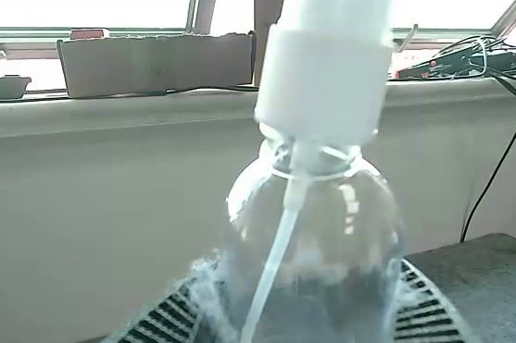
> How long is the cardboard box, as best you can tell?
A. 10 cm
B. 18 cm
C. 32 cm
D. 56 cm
B
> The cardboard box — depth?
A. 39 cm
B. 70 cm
A
